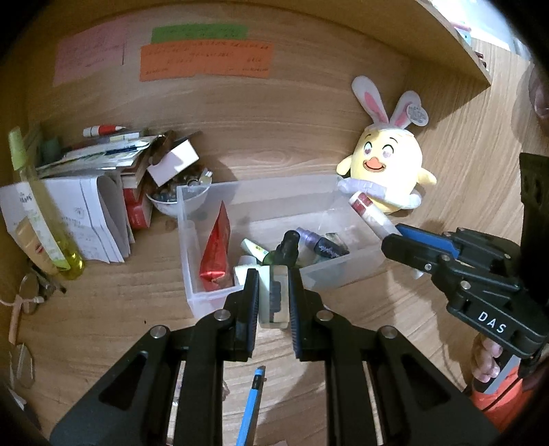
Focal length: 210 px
Query: How far off is pixel (380, 271) from whoever took this picture? Measure in meters. No need to be exact. Answer in JSON.
Result: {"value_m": 0.29}
Query: What's the 3D distance pixel (313, 230) to pixel (435, 156)? Measure in meters. No need to be exact. Answer in JSON.
Result: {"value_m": 0.31}
Query: So how far away from us is pixel (435, 156) in this picture? Measure in meters. No need to be exact. Answer in JSON.
Result: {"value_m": 0.33}
Query: distance camera pixel (270, 154)
Measure in meters. No need to be exact. Answer in JSON.
Result: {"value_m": 0.39}
Query: Give me the depth of pixel (241, 336). Measure in meters. No need to be exact. Answer in JSON.
Result: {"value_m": 0.07}
Query: Between pixel (142, 192) and pixel (313, 230), which is further from where the shot was taken? Answer in JSON.
Result: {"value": "pixel (313, 230)"}
Query: How far does the camera sit from pixel (324, 75)? Measure in meters. No need to be exact. Answer in JSON.
Result: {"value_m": 0.31}
Query: How distant is pixel (142, 192) from pixel (380, 271)? Measure in meters. No need to be exact. Answer in JSON.
Result: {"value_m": 0.37}
